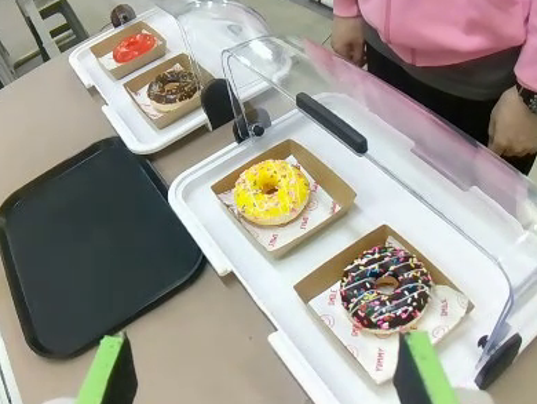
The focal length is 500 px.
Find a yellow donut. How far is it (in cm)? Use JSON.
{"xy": [270, 193], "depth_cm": 61.7}
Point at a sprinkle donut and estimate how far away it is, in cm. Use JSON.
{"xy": [387, 283], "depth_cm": 47.7}
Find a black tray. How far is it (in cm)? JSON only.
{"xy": [97, 248], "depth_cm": 65.8}
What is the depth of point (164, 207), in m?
0.680
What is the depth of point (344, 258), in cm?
52.9
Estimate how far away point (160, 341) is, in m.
0.544
